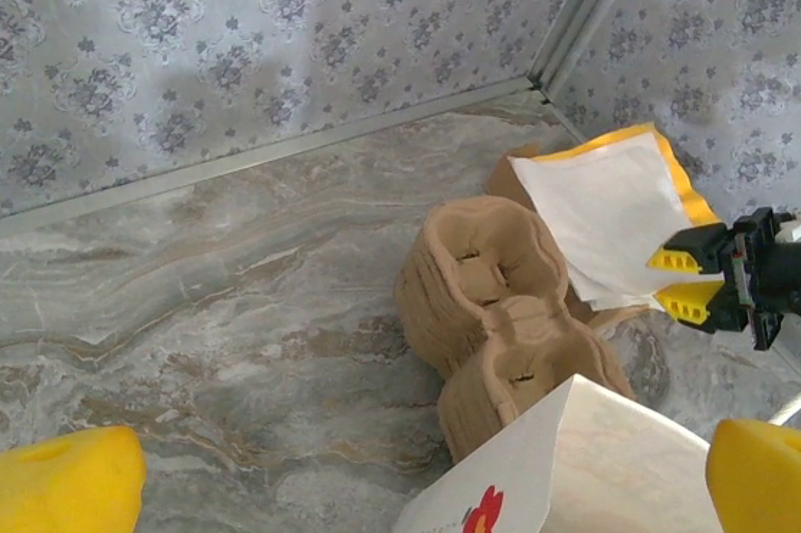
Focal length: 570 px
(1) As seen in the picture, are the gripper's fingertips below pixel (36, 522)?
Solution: No.
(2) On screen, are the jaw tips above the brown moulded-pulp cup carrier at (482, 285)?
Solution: No.
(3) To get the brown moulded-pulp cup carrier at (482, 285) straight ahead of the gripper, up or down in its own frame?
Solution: Go down.
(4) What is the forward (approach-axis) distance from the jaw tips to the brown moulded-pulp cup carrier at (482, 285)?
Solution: That'd be 330 millimeters.
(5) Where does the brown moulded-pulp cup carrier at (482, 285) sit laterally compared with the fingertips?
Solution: It's 50 millimeters to the right.
